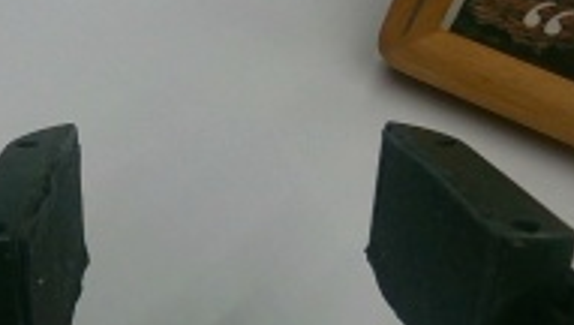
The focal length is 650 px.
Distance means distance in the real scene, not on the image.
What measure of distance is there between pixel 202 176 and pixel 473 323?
96mm

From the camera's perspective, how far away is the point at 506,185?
92 millimetres

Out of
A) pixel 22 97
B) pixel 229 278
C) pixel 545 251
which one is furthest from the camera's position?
pixel 22 97

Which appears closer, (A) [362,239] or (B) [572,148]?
(A) [362,239]

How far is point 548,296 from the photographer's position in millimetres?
82

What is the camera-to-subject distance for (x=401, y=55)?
0.191 m

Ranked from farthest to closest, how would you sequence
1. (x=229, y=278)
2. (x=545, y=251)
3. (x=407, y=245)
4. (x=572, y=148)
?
(x=572, y=148)
(x=229, y=278)
(x=407, y=245)
(x=545, y=251)

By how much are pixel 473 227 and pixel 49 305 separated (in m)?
0.055

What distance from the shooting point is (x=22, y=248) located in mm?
72

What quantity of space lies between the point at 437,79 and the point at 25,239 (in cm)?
14.2

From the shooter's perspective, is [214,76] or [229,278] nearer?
[229,278]

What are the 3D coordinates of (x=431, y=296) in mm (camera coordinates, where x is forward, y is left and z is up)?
(94, -20, -19)

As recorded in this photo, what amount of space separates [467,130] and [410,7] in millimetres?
39

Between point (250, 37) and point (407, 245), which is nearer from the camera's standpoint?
point (407, 245)

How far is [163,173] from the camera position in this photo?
0.165 meters

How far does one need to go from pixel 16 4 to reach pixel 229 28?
67 millimetres

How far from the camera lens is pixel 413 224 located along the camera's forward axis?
100 millimetres

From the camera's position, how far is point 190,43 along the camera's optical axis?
20.0 centimetres

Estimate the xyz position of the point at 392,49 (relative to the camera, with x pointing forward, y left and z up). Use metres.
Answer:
(0.192, -0.028, 0.031)

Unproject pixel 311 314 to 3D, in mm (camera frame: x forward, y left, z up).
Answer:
(148, -5, -34)

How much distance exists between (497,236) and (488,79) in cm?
11.2

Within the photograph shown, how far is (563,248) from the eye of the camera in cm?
8.1

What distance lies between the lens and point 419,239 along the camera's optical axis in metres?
0.097
